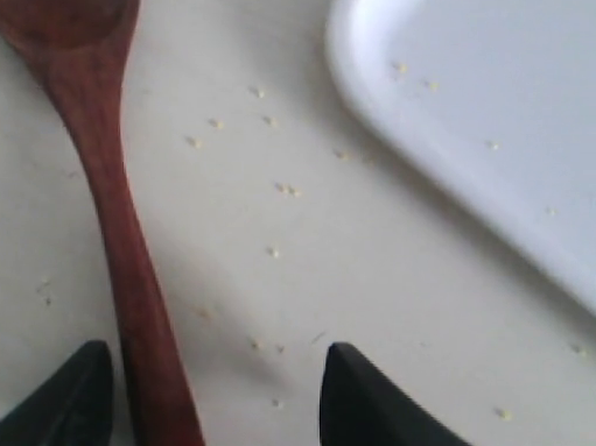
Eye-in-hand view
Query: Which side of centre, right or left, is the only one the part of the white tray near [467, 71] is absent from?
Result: Left.
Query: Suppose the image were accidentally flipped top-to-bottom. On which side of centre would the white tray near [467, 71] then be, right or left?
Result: Right.
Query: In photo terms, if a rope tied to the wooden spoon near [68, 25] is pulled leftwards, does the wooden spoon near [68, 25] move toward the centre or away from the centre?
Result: Away from the centre.
